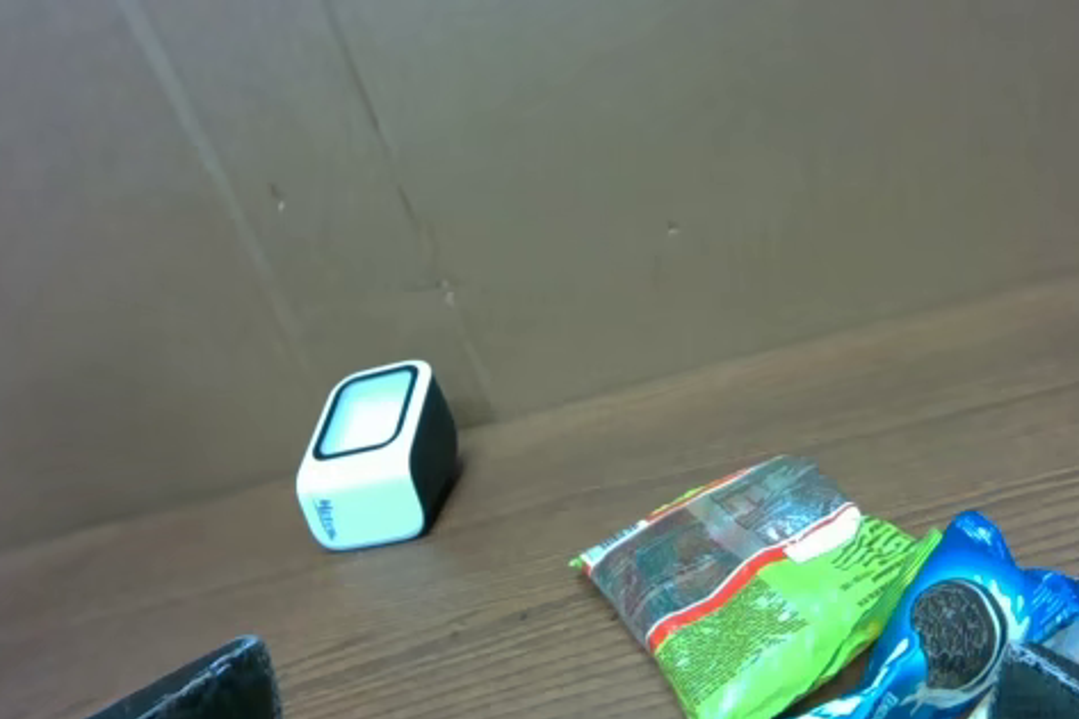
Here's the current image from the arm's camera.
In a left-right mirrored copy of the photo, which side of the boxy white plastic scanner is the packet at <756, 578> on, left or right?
Left

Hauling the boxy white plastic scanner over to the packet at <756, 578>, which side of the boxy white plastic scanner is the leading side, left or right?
Right

